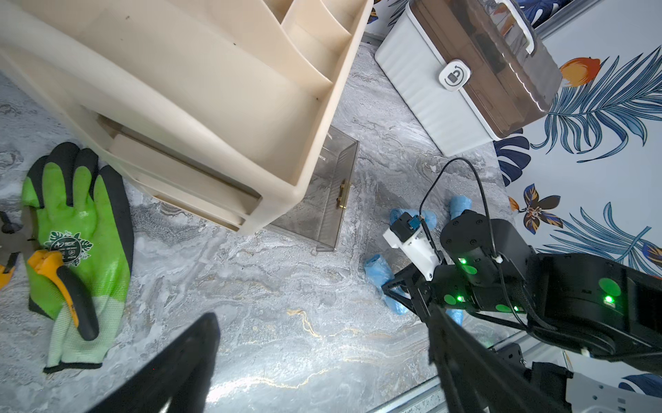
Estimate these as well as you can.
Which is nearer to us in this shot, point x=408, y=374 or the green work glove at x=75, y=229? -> Weighing point x=408, y=374 against the green work glove at x=75, y=229 for camera distance, the nearer is the green work glove at x=75, y=229.
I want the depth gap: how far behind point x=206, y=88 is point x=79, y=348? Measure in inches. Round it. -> Seen from the camera, point x=79, y=348 lies further off than point x=206, y=88 by about 4 inches.
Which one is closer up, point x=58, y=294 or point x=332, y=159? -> Of point x=58, y=294 and point x=332, y=159, the lower depth value goes to point x=58, y=294.
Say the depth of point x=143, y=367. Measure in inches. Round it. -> The depth at point x=143, y=367 is 3 inches.
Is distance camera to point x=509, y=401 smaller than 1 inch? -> No.
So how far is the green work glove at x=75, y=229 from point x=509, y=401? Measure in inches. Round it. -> The direct distance between the green work glove at x=75, y=229 and point x=509, y=401 works out to 16 inches.
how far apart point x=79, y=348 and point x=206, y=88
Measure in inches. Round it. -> The direct distance between point x=79, y=348 and point x=206, y=88 works out to 12 inches.
